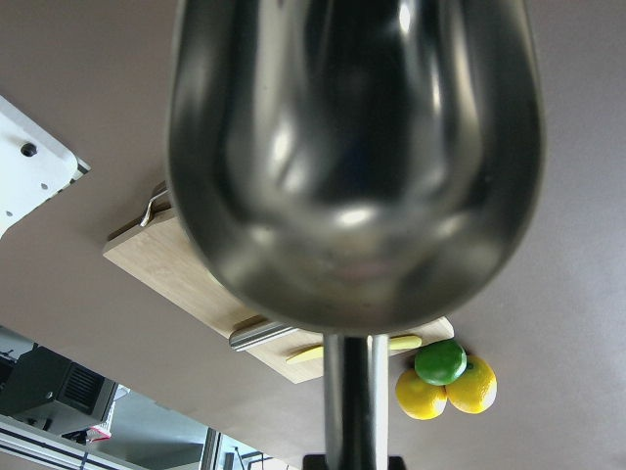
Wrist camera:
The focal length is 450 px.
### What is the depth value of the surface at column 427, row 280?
around 13.3 centimetres

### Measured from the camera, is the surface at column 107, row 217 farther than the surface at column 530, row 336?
nope

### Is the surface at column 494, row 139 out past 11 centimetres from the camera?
yep

